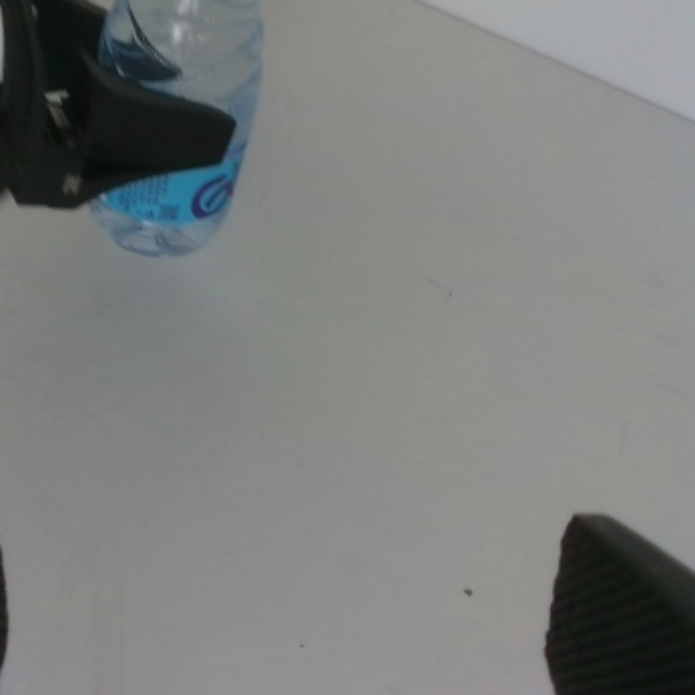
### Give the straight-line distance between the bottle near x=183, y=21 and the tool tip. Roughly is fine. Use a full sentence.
The straight-line distance between the gripper tips and the bottle near x=183, y=21 is 11 inches.

